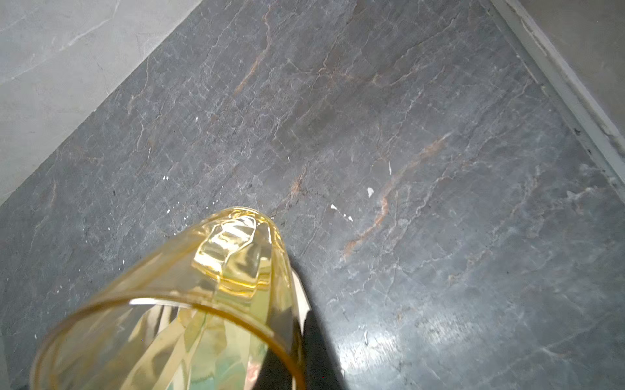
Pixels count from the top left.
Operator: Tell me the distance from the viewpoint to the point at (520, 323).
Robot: 0.211 m
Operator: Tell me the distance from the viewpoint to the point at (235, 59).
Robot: 0.333 m
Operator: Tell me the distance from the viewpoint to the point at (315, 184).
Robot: 0.285 m
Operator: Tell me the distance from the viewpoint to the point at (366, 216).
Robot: 0.262 m
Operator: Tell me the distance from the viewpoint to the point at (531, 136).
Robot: 0.214 m
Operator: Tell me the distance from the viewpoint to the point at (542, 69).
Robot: 0.214 m
